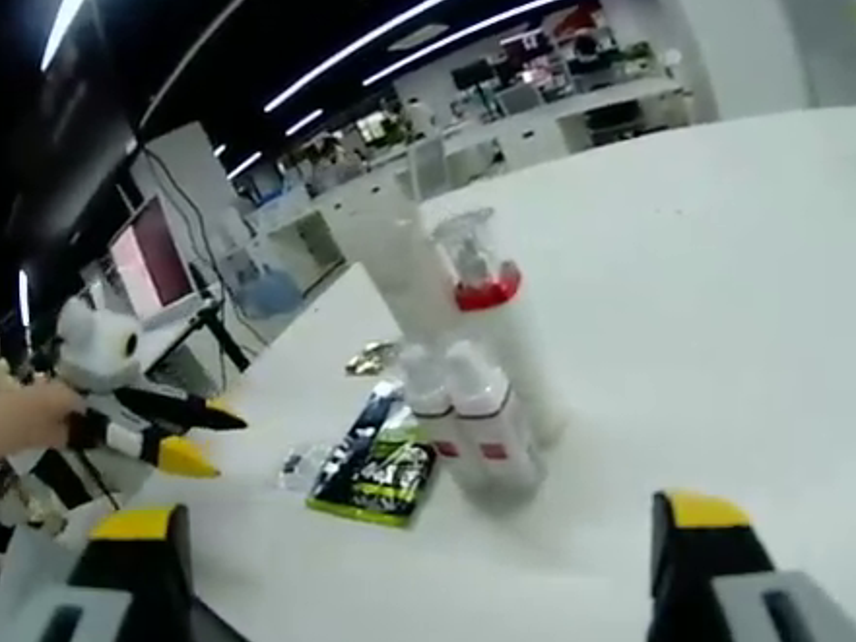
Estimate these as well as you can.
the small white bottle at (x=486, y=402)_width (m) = 0.03
